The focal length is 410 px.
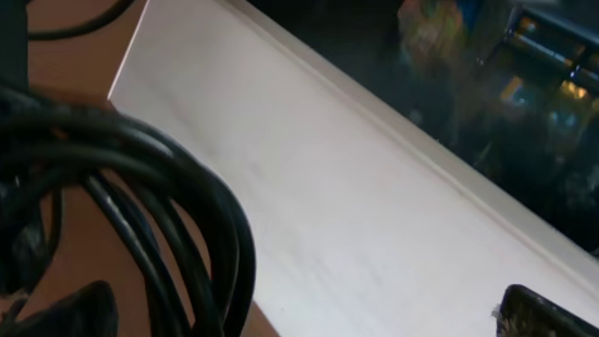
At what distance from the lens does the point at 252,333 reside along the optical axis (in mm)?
643

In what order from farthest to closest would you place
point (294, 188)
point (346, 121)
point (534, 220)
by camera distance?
1. point (294, 188)
2. point (346, 121)
3. point (534, 220)

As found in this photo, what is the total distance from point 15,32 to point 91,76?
3.204 feet

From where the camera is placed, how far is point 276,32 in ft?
2.43

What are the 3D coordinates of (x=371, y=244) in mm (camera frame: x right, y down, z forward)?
(103, 108, 585)

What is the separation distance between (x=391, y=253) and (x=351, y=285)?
0.08 metres

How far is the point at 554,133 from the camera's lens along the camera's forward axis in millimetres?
1581

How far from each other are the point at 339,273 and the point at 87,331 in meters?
0.55

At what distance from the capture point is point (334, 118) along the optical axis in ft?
2.09

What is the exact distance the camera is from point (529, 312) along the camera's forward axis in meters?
0.09

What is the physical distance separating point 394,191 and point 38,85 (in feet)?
2.68

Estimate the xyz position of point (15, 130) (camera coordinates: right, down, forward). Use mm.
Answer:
(-64, -9, 93)

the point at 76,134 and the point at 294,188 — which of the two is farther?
the point at 294,188

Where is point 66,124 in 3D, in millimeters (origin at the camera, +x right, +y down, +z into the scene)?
(-52, -10, 92)

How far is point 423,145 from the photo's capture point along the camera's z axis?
56.4 centimetres

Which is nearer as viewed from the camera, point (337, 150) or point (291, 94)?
point (337, 150)

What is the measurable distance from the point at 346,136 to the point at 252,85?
0.22 meters

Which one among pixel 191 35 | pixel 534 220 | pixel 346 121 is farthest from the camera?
pixel 191 35

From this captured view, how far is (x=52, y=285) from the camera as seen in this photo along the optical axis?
1.723 feet

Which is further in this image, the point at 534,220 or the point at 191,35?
the point at 191,35

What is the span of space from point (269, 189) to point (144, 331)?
0.28m

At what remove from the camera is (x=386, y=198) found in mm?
577

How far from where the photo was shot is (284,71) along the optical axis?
2.315ft
